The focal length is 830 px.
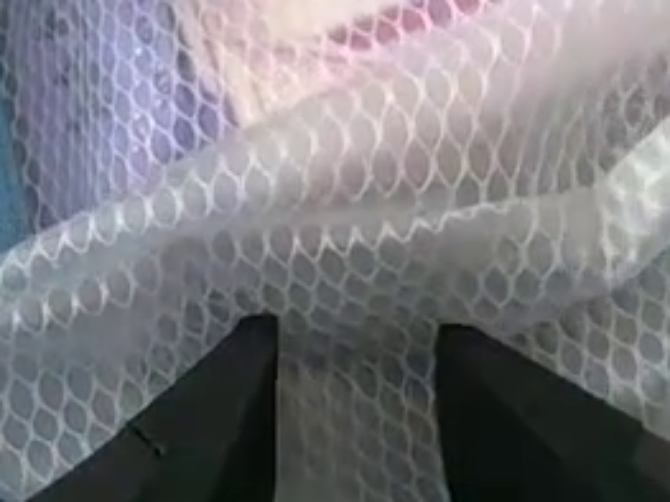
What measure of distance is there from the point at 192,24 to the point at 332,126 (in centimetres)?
2.9

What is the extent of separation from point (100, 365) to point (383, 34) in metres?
0.059

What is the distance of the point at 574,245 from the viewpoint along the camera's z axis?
0.344 feet

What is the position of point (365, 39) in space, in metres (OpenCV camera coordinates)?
(0.004, -0.029, 0.114)

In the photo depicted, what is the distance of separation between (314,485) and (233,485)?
0.139ft

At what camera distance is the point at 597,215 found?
0.106 metres

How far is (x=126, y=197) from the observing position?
0.104 meters

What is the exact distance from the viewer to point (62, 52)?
0.117 metres

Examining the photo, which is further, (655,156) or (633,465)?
(655,156)

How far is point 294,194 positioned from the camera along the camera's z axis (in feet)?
0.340

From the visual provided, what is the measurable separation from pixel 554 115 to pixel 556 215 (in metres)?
0.013

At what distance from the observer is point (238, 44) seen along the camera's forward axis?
0.114 meters

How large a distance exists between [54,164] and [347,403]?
0.173ft

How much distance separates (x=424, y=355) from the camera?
110 mm

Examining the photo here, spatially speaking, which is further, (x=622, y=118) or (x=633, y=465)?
(x=622, y=118)

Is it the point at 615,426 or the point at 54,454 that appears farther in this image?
the point at 54,454

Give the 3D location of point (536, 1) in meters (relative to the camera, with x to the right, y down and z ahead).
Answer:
(0.025, -0.032, 0.105)

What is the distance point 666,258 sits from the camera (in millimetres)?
110

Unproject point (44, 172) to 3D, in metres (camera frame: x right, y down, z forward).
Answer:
(-0.042, -0.011, 0.115)

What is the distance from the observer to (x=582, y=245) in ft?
0.345

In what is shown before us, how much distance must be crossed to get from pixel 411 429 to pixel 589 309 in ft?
0.092
